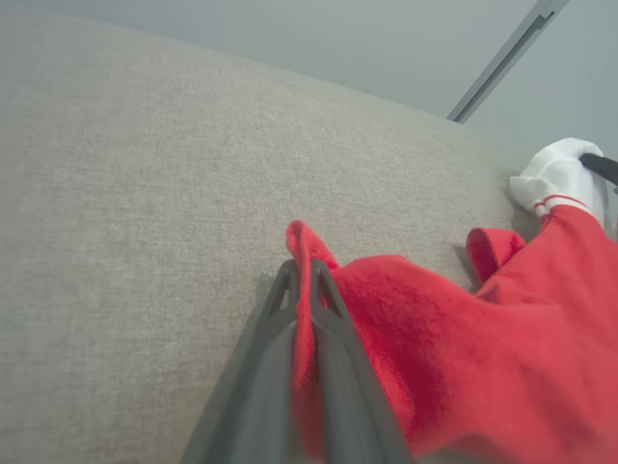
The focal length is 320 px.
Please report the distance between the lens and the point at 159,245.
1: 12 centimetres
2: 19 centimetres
1: 12 centimetres
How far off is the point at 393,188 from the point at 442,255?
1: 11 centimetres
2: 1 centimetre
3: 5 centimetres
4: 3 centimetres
3: 5 centimetres
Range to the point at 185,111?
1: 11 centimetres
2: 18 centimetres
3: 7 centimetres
2: 18 centimetres
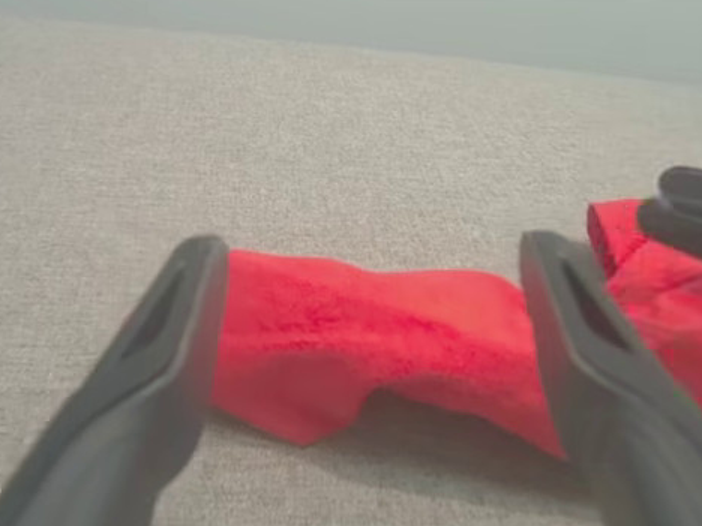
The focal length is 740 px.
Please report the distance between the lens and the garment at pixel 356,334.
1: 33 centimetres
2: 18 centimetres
2: 18 centimetres
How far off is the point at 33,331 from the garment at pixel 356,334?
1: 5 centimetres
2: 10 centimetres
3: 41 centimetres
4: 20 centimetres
2: 10 centimetres
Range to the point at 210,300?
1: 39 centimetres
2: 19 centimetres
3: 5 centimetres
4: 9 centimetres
4: 9 centimetres
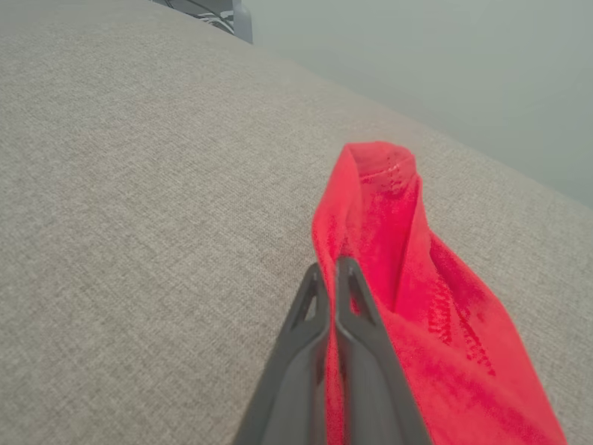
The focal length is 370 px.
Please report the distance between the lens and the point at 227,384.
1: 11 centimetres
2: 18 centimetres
1: 11 centimetres
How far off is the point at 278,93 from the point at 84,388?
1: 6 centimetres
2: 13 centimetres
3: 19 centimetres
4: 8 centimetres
3: 19 centimetres
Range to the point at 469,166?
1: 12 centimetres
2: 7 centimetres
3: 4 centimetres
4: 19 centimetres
4: 19 centimetres
